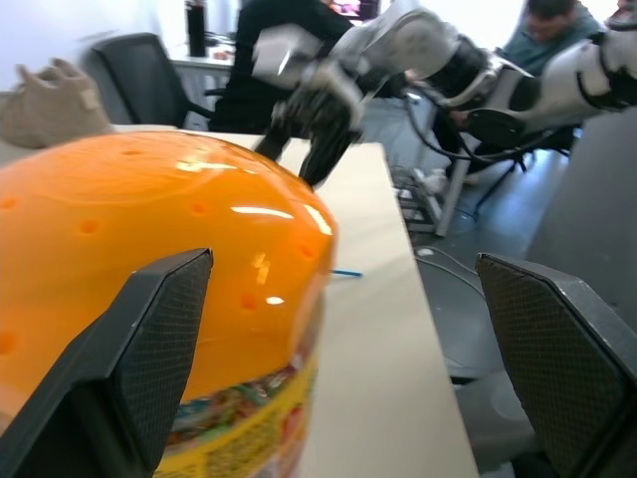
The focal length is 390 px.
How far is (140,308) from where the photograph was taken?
0.215 feet

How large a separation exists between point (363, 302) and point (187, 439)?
0.292 meters

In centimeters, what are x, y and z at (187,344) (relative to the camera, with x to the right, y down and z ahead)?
(-2.7, 2.2, 8.3)

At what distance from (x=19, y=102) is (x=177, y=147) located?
0.627 m

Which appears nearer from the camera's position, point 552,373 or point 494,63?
point 552,373

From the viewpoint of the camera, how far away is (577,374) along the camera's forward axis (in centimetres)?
6.5

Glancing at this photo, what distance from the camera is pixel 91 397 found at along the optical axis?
55 millimetres

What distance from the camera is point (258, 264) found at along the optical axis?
0.120m

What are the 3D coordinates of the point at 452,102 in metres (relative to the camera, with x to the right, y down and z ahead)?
(0.132, -0.134, 0.382)

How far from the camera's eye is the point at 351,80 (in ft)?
1.038

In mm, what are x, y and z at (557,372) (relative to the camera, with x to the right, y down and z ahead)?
(43, 24, 70)

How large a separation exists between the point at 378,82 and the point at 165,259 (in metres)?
0.300

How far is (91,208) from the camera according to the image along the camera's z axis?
0.114 meters

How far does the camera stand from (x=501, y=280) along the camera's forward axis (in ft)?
0.302

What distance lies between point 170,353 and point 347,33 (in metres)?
0.337

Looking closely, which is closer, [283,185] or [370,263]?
[283,185]

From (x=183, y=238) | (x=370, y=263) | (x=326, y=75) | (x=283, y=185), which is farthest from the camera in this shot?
(x=370, y=263)

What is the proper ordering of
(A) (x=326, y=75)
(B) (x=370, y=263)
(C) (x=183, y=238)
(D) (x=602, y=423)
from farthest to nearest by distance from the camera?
(B) (x=370, y=263) → (A) (x=326, y=75) → (C) (x=183, y=238) → (D) (x=602, y=423)

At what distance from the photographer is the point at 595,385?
0.062m

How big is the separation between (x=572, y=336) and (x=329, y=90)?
27.1 centimetres

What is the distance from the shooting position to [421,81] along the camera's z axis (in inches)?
14.48

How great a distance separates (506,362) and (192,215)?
0.306 ft

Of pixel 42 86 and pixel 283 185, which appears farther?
pixel 42 86
